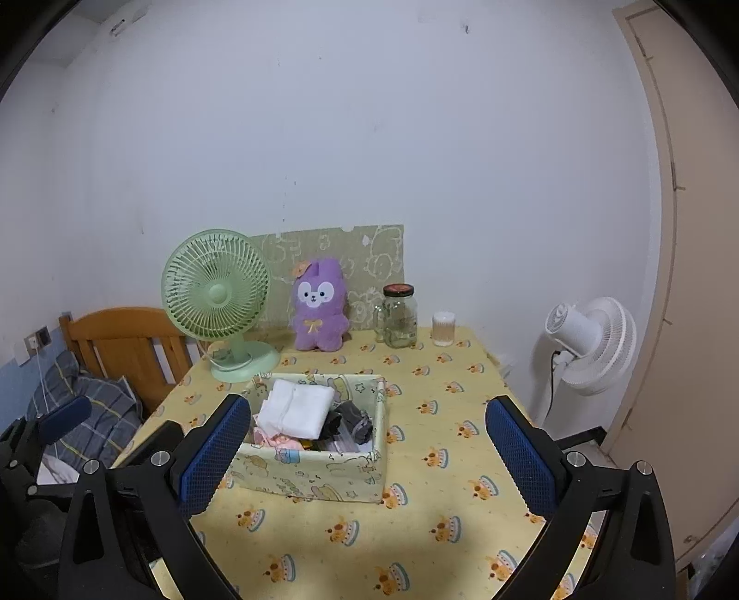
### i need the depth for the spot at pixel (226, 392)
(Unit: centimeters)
52.2 cm

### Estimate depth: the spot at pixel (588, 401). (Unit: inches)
36.2 in

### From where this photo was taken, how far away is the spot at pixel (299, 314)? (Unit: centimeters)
66.7 cm

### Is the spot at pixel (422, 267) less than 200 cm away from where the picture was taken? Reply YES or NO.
YES

